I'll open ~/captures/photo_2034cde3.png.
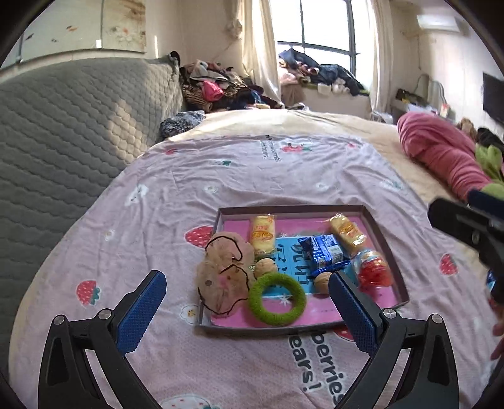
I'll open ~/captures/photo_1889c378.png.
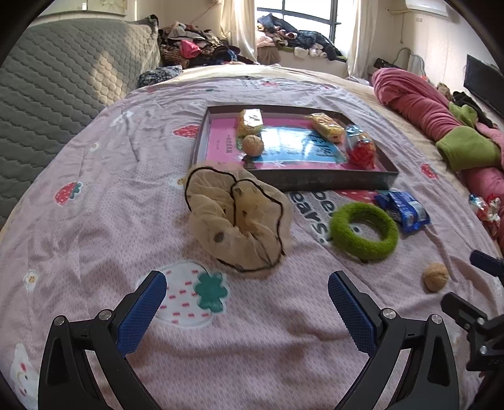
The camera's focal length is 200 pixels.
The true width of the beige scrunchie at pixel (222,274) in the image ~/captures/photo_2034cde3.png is 7.3 centimeters.
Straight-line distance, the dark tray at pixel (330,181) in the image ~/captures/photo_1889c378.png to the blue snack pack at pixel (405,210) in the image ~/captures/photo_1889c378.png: 10.8 centimeters.
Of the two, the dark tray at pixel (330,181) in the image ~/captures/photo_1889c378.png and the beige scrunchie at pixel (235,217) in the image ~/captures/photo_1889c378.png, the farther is the dark tray.
